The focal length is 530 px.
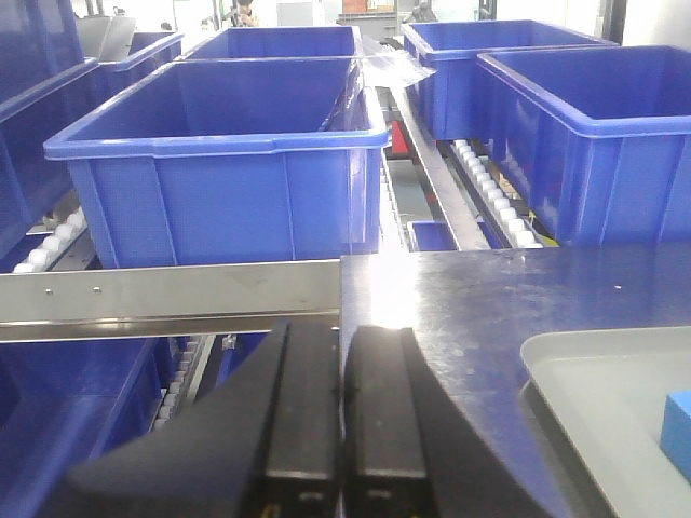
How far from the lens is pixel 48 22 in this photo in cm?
81.2

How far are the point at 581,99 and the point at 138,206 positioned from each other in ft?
2.575

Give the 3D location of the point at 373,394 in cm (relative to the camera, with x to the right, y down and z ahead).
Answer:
(0.7, 2.7, 9.1)

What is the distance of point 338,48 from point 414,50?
0.294m

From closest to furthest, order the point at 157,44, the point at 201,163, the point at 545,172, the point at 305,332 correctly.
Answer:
1. the point at 305,332
2. the point at 201,163
3. the point at 545,172
4. the point at 157,44

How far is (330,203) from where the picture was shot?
22.83 inches

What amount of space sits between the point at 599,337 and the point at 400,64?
0.519m

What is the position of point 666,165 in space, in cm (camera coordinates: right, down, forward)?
(34.4, -7.3, 55.9)

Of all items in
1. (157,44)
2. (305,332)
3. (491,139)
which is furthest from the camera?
(157,44)

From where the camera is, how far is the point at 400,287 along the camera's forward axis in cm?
50.6

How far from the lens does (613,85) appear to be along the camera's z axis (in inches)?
37.58

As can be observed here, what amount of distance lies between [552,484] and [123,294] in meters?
0.486

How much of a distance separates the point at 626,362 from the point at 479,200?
482mm

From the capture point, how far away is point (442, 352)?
404 millimetres

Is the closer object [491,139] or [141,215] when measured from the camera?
[141,215]

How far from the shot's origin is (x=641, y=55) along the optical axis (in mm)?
932

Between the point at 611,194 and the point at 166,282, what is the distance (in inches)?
19.33

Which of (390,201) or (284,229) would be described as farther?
(390,201)

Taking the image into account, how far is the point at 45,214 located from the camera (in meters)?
0.804

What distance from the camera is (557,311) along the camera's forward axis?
0.456 meters

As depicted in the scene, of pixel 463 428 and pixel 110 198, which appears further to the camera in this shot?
pixel 110 198

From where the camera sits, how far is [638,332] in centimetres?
38.2

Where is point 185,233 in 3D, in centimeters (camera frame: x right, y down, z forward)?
(-16.1, -0.4, 59.7)
